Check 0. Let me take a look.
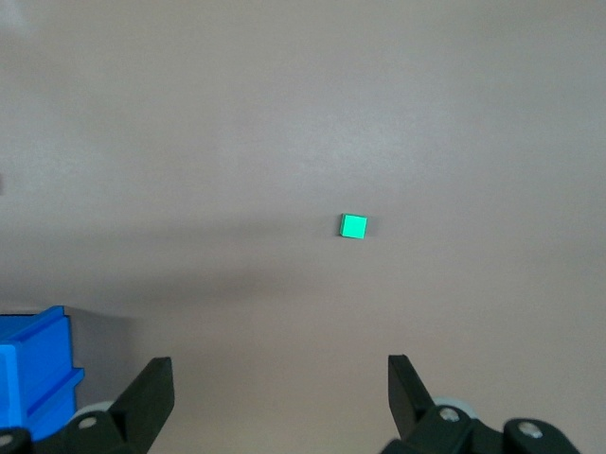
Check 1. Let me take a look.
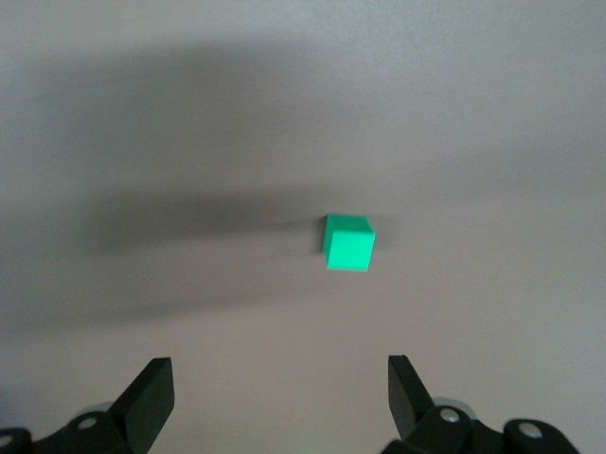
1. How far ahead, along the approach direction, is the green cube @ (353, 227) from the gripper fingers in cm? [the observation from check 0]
Roughly 44 cm.
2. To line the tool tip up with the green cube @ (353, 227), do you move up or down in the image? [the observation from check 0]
Up.
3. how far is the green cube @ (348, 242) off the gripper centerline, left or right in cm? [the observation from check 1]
Right 5 cm.
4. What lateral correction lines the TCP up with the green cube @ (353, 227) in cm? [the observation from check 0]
Right 9 cm.
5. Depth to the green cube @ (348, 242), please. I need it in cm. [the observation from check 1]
Roughly 30 cm.
